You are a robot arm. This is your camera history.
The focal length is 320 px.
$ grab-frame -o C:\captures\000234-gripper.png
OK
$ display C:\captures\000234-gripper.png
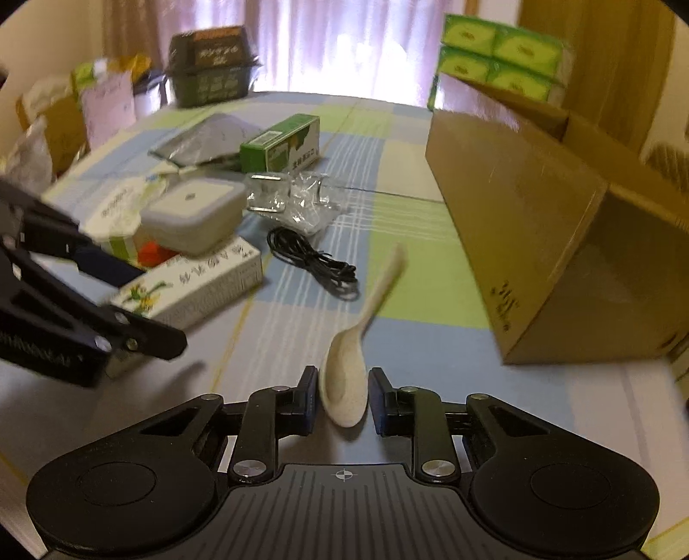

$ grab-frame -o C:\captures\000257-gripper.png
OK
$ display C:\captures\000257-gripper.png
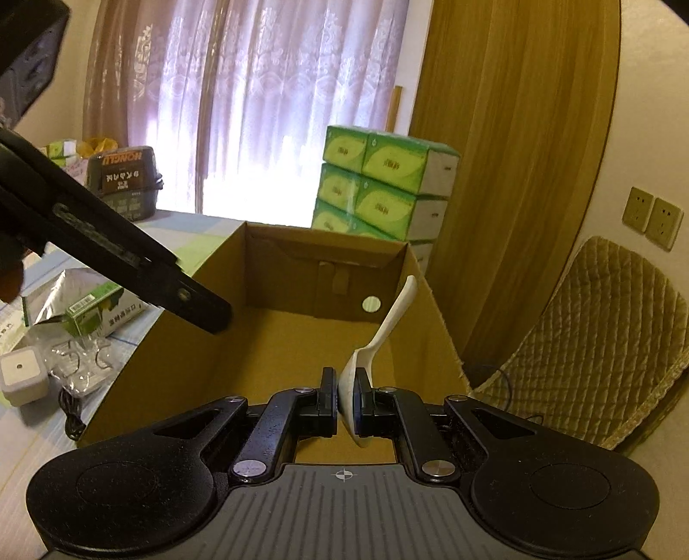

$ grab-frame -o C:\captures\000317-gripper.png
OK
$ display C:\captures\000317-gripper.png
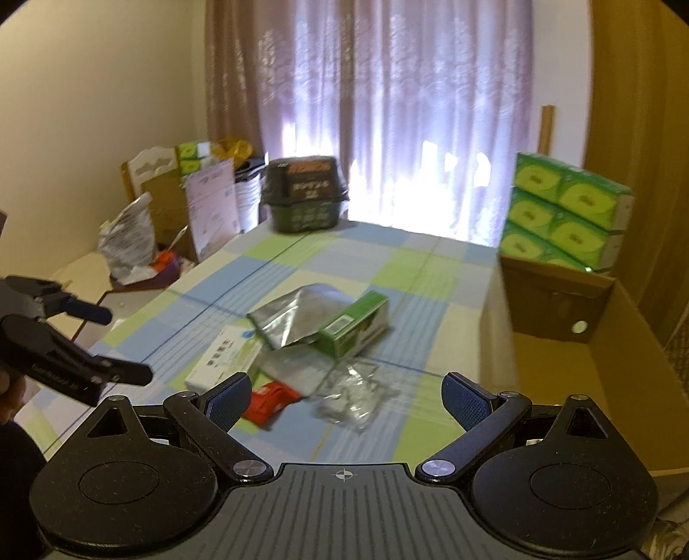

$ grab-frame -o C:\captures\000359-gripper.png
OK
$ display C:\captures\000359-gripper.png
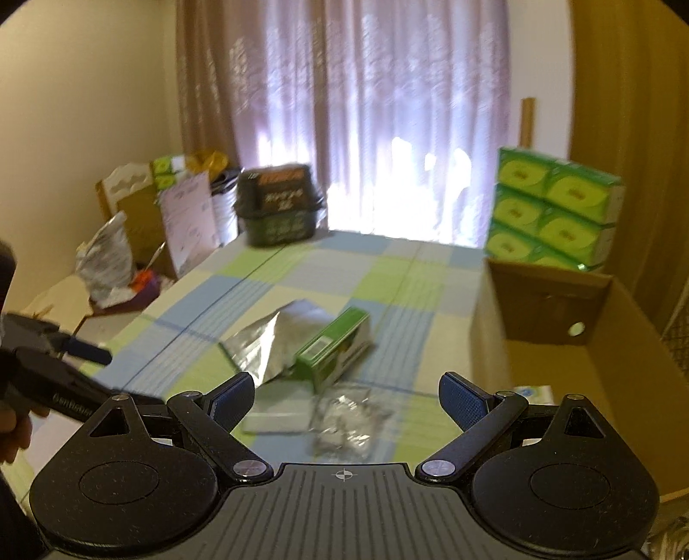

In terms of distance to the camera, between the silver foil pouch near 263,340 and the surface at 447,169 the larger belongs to the surface at 447,169.
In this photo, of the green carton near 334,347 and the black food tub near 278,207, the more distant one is the black food tub.
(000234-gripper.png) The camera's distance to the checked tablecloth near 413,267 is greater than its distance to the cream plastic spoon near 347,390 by 90 millimeters.
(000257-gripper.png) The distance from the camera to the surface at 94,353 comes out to 309 millimeters.
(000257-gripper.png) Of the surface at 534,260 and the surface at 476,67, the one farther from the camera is the surface at 534,260.
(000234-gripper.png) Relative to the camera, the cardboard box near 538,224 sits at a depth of 146 millimeters.
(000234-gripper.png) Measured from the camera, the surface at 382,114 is 540 millimeters away.
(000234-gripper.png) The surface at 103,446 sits 50 millimeters from the camera.
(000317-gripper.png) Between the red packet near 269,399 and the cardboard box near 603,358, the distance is 474 millimeters.
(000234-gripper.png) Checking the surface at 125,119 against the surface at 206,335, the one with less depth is the surface at 206,335.
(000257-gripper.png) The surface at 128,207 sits 606 millimeters from the camera.
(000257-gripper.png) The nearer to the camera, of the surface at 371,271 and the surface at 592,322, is the surface at 371,271.
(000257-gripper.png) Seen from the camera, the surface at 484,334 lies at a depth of 845 millimeters.
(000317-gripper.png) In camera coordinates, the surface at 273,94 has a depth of 1473 millimeters.
